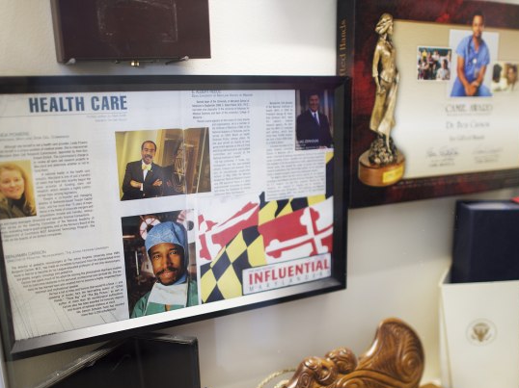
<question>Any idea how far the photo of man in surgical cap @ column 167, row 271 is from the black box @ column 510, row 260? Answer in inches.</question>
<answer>19.6 in</answer>
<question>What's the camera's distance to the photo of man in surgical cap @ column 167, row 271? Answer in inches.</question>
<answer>34.0 in</answer>
